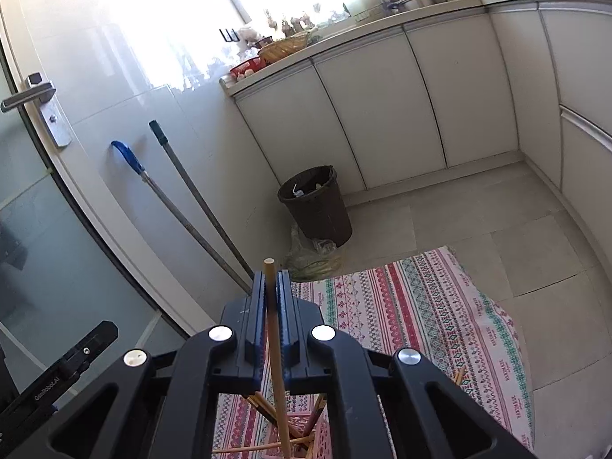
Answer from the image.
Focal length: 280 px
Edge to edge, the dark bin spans 21.4cm.
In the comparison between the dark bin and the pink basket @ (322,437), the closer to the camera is the pink basket.
